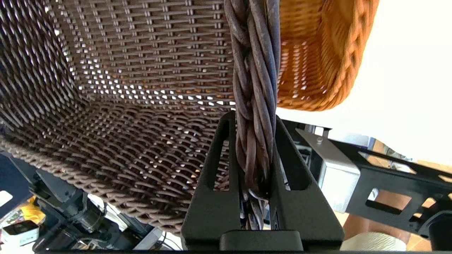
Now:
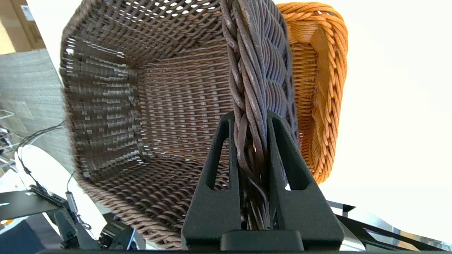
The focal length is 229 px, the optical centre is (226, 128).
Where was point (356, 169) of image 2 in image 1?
[358, 88]
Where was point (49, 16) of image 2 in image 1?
out of view
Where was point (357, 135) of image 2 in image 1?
[369, 47]
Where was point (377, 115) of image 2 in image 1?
[402, 20]
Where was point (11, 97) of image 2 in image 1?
out of view
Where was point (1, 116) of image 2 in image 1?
out of view
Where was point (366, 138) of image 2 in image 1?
[379, 51]
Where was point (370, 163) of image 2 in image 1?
[376, 82]
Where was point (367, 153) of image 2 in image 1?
[376, 70]
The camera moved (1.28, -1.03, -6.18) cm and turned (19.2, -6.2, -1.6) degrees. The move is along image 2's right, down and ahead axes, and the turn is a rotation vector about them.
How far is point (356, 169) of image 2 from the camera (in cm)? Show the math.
In image 1: (358, 88)
Lens distortion: small
With the camera's turn undone = (358, 88) rotated by (-19.2, 6.2, 1.6) degrees = (394, 170)
Parallax in x = 394 − 356 = 38 px
Pixels from centre = 394 − 226 = 168 px
Depth = (focal length × move right − pixels from centre × move ahead) / parallax = (229 × 1.28 − 168 × (-6.18)) / 38 = (293.12 − (-1038.24)) / 38 = 1331.36 / 38 = 35.0 cm
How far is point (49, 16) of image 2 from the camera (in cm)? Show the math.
In image 1: out of view, so can't triangulate
Depth ≈ 57.3 cm
